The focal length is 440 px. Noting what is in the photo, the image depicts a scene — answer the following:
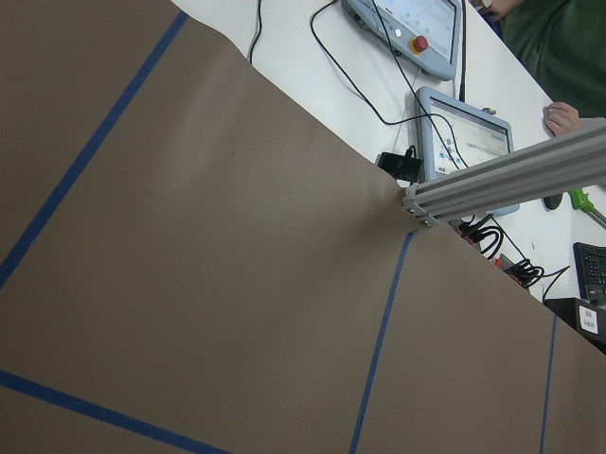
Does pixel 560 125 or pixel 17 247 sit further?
pixel 560 125

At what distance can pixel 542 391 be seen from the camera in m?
0.747

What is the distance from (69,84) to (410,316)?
0.480 m

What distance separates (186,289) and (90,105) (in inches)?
7.67

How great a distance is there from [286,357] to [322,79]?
468 mm

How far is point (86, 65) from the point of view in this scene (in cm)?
41.5

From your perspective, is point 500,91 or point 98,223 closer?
point 98,223

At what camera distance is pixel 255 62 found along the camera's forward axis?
660 millimetres

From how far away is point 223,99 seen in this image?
1.615 ft

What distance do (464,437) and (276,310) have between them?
0.352m

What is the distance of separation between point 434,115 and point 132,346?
27.04 inches

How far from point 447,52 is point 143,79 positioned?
0.695 meters

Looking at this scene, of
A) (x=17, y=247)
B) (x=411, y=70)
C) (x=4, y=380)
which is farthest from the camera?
(x=411, y=70)

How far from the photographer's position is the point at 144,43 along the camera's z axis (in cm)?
45.2

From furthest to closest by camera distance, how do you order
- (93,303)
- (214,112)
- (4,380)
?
(214,112), (93,303), (4,380)

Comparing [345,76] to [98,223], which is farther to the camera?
[345,76]

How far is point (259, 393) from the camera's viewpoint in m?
0.451

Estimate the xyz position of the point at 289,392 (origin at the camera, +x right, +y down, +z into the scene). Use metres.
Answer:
(-0.015, 0.174, 0.471)

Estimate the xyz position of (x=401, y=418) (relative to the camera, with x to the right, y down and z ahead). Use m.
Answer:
(0.123, 0.238, 0.554)

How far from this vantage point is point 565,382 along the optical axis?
0.795 metres

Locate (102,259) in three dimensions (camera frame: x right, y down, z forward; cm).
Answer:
(-17.8, 2.7, 39.1)

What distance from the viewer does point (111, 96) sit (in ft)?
1.386

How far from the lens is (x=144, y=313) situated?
0.402 meters
